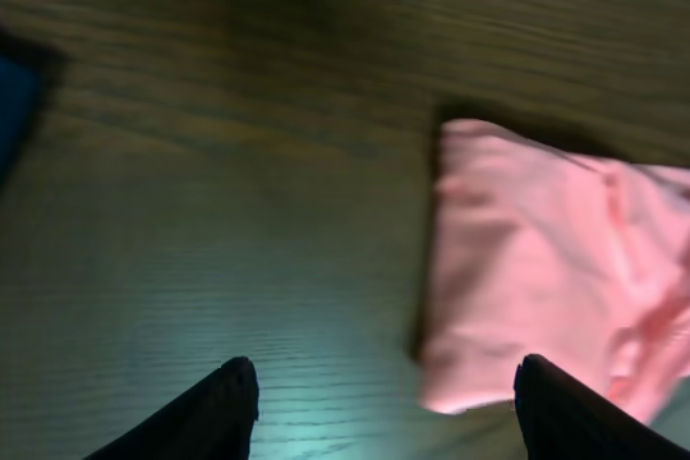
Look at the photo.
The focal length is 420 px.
The TCP must translate sideways to align with the shirt at (576, 267), by 13.7 cm to the right.
The scene depth at the shirt at (576, 267) is 29.8 cm.
